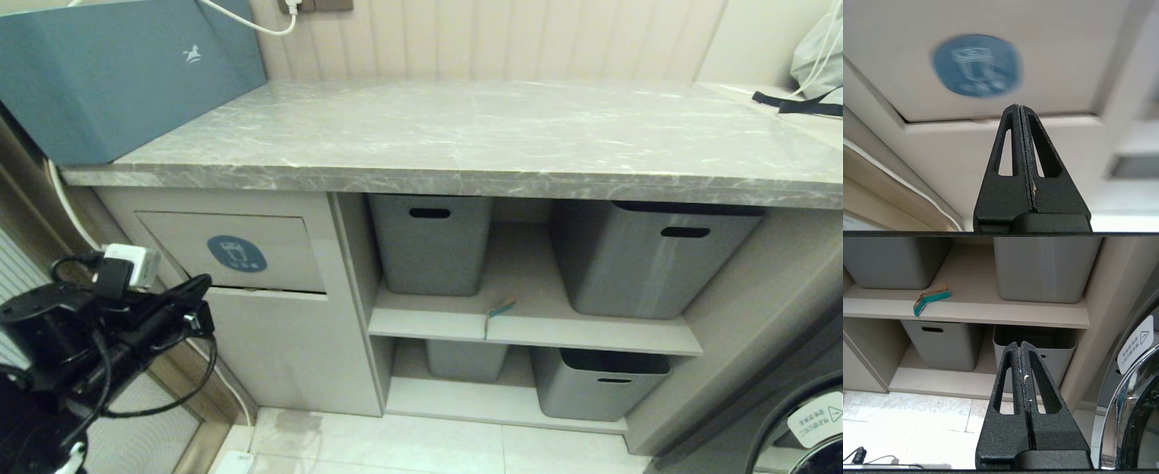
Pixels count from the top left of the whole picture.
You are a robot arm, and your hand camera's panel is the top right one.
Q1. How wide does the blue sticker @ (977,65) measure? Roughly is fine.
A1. about 4 inches

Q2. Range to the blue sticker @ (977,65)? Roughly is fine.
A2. about 10 inches

